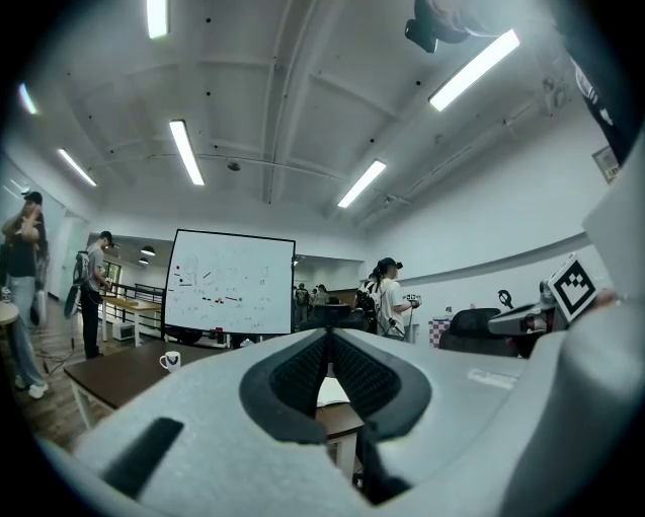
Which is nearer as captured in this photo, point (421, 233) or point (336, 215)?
point (421, 233)

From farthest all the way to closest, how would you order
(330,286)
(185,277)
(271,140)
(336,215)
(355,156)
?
(330,286), (336,215), (355,156), (271,140), (185,277)

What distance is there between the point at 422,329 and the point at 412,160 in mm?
3065

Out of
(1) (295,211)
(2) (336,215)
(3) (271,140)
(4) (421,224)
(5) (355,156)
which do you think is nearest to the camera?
(3) (271,140)

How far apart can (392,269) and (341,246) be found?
7.745ft

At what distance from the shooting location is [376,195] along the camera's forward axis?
3.144 m

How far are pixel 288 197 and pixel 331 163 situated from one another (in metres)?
1.420

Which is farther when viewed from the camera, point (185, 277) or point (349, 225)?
point (349, 225)

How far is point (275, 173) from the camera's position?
258.9 centimetres

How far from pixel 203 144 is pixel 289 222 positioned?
93.35 inches

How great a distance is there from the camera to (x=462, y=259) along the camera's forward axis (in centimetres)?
189.5

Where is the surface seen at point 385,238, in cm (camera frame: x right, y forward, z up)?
(152.3, 352.4, 48.0)

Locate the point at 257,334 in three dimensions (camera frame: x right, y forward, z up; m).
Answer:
(-0.557, 1.185, -0.648)

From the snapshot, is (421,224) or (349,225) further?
(349,225)

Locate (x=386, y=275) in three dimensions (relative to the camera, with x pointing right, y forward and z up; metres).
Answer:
(0.696, 1.587, -0.184)

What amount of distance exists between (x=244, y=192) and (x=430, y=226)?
4.059 meters

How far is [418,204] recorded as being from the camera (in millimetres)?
2662

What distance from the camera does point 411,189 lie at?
2380mm

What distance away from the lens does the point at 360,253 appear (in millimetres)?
4036

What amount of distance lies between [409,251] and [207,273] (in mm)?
3274

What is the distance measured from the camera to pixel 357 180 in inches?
82.58

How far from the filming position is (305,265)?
6.280 meters

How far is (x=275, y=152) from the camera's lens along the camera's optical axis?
2.131 metres
